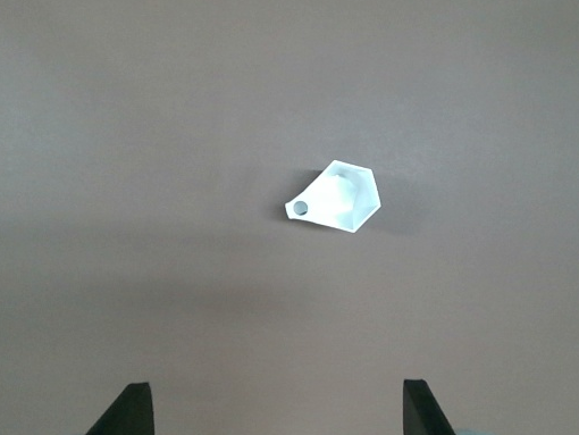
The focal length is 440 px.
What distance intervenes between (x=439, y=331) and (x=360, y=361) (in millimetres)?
124

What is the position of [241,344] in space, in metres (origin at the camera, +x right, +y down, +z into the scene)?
(-0.069, 0.184, 0.633)

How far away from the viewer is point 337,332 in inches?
24.72

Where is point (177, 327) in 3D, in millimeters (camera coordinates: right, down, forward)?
(-160, 159, 633)

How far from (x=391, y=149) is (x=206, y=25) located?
301 mm

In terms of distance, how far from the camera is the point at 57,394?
64.5 cm

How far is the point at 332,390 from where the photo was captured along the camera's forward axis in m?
0.634

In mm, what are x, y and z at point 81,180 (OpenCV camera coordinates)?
(-289, -52, 621)

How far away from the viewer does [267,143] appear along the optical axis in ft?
2.002

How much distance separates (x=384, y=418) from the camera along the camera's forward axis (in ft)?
2.085

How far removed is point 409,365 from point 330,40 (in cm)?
47.2

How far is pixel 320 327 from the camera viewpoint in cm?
62.8

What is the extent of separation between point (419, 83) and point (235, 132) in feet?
0.855

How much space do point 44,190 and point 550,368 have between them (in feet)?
2.531

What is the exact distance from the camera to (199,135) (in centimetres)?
61.2

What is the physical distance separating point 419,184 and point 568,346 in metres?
0.329

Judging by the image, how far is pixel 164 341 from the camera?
0.635 m

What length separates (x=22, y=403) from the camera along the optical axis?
25.49 inches
